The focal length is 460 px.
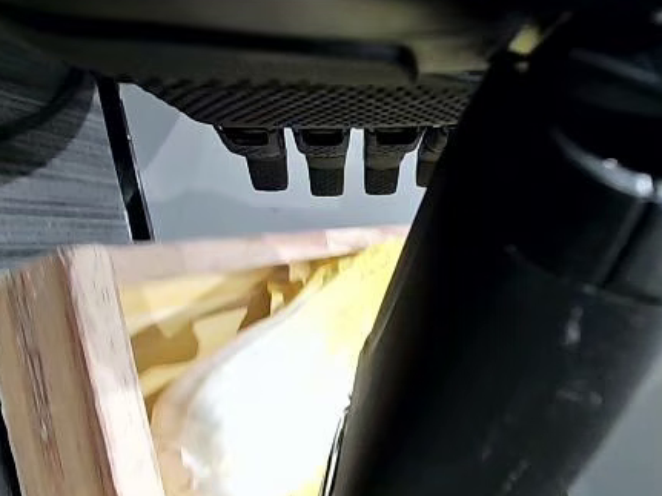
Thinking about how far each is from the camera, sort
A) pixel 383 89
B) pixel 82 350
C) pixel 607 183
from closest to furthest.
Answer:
pixel 607 183
pixel 383 89
pixel 82 350

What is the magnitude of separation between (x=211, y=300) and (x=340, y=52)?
0.571 ft

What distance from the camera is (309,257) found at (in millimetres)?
256

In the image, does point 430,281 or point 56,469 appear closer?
point 430,281

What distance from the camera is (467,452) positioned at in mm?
58

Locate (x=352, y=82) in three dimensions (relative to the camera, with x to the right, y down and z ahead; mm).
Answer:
(3, -22, 62)

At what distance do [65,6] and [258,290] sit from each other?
0.191 m

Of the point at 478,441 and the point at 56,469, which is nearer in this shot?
the point at 478,441

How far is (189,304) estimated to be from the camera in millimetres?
202

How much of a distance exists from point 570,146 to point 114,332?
154 mm

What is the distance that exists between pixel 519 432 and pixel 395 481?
1.9 centimetres

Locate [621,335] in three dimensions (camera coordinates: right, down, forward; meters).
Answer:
(0.031, 0.009, 0.048)

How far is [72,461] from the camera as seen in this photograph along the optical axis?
0.151 metres

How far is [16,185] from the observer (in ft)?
2.814

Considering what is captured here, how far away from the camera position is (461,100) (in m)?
0.074

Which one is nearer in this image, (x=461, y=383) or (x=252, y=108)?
(x=461, y=383)

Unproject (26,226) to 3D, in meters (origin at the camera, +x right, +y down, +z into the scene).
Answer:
(-0.533, -0.038, 0.855)

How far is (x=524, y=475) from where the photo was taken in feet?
0.194

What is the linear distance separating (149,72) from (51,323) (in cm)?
12.0

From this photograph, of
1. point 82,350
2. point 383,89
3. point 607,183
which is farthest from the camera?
point 82,350

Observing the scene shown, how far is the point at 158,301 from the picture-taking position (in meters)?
0.192

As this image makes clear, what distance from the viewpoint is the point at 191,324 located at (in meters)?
0.200
